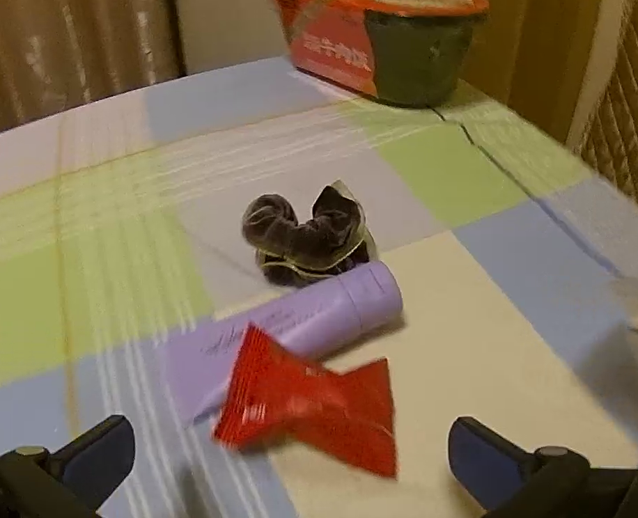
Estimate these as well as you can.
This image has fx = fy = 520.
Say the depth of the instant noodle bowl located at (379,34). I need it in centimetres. 35
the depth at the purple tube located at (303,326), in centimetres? 22
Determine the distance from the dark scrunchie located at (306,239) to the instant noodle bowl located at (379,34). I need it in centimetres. 19
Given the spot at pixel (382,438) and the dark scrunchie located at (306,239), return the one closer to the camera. spot at pixel (382,438)
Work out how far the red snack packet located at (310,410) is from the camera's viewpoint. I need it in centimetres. 18
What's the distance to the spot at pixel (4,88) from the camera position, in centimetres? 112
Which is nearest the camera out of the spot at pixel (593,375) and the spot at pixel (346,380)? spot at pixel (346,380)
